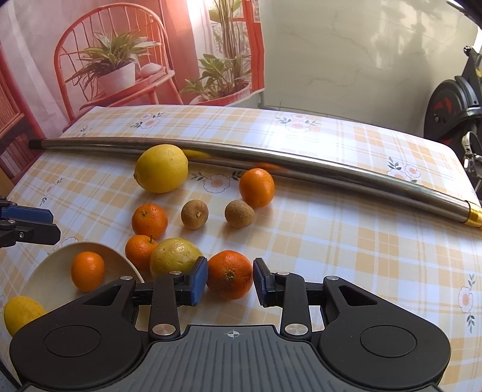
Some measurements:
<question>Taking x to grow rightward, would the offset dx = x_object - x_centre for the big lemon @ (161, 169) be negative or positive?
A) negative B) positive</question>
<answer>A</answer>
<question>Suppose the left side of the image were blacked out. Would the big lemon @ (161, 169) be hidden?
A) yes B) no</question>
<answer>A</answer>
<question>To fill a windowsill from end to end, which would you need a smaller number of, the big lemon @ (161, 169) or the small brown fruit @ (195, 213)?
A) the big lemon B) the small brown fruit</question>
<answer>A</answer>
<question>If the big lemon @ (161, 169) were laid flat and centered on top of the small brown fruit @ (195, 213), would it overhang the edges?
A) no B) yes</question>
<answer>B</answer>
